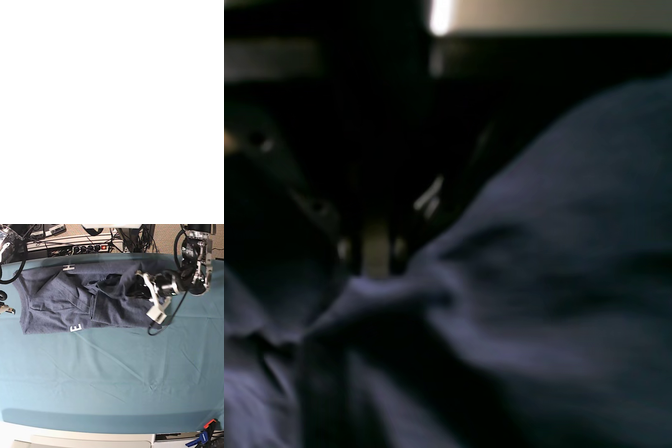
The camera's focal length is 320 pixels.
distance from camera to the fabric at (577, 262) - 11 centimetres.
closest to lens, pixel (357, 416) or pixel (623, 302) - Pixel (623, 302).
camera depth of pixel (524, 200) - 12 centimetres.
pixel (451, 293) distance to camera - 13 centimetres.
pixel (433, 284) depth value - 13 centimetres.
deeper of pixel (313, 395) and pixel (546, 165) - Pixel (313, 395).
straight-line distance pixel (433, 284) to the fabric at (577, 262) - 5 centimetres.
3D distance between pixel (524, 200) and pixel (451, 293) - 4 centimetres.
